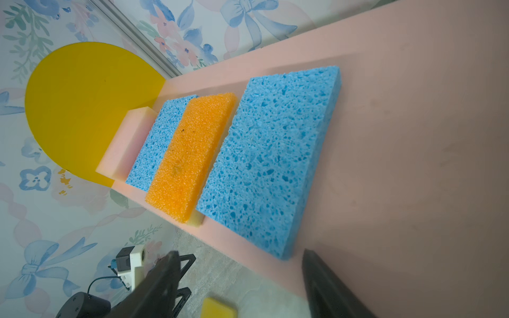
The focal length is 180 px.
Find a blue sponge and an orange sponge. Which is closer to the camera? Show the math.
Blue sponge: at (255, 193), depth ≈ 11.6 cm
Orange sponge: at (177, 184), depth ≈ 15.6 cm
Compare the depths: 11.6 < 15.6
Closer: blue sponge
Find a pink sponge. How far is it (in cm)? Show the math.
Position in the image: (117, 161)
Edge pixels: (109, 177), (143, 107)
Span in the image = √((143 - 109)² + (177 - 107)²) = 78 px
Real span ≈ 9.9 cm
Distance from the camera = focal length × real span / span in the image = 180 × 9.9 / 78 = 22.8 cm
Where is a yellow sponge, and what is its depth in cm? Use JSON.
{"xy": [209, 307], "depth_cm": 51.0}
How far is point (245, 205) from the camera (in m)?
0.117
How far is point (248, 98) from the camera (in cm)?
15.4
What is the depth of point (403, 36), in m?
0.118
